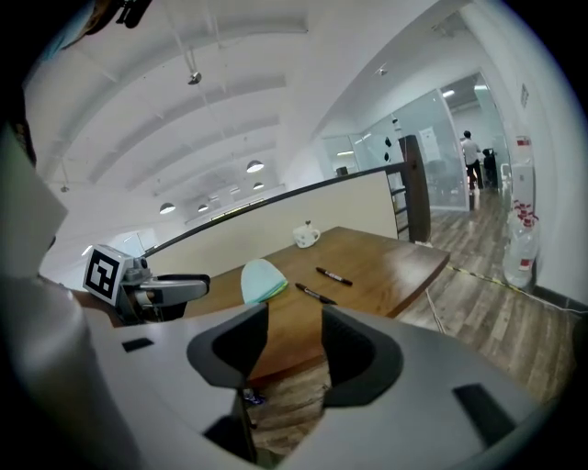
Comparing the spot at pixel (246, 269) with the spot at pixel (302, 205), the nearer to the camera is the spot at pixel (246, 269).
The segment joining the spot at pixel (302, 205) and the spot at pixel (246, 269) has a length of 456 mm.
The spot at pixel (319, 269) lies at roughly 423 mm from the camera.
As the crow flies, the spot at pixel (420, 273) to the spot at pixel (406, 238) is 1228 mm.
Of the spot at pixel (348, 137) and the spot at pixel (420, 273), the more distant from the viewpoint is the spot at pixel (348, 137).
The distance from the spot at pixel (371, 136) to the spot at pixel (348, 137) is 680 mm.
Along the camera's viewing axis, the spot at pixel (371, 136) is 3193 mm out.
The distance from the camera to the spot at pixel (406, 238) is 1162 mm.
